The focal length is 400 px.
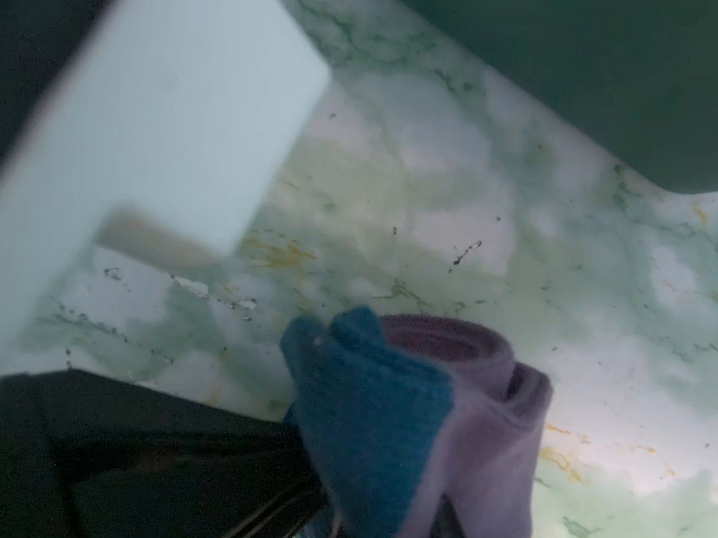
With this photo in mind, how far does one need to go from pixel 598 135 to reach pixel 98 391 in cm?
15.4

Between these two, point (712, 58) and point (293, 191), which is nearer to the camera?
point (712, 58)

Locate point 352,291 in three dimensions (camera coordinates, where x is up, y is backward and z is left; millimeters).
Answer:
(-7, -135, 1)

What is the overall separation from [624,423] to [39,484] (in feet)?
0.546

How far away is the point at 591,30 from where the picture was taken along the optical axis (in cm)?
9.2

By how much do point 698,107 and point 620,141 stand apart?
0.109 ft

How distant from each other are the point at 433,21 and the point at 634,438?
0.155 meters

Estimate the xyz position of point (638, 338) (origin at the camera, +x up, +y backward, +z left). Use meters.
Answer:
(-0.024, -0.139, -0.103)

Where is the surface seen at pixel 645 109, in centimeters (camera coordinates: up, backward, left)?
(4.0, -10.5, -7.8)

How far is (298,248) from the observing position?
0.440 ft

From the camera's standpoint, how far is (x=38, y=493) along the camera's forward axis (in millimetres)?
62

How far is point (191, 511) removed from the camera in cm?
7.2

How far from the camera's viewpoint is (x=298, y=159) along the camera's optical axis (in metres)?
0.134

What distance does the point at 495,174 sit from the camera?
0.136 m

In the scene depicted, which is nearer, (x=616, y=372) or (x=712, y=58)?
(x=712, y=58)

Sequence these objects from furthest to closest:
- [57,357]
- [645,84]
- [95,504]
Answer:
[57,357]
[645,84]
[95,504]

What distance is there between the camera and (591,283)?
0.452ft

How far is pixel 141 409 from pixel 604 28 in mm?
128

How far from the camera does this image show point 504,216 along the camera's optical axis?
136 mm

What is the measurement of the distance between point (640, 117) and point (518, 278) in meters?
0.056

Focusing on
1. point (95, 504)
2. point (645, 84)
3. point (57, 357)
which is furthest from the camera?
point (57, 357)

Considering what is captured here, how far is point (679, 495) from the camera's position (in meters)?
0.140

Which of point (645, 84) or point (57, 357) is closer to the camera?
point (645, 84)
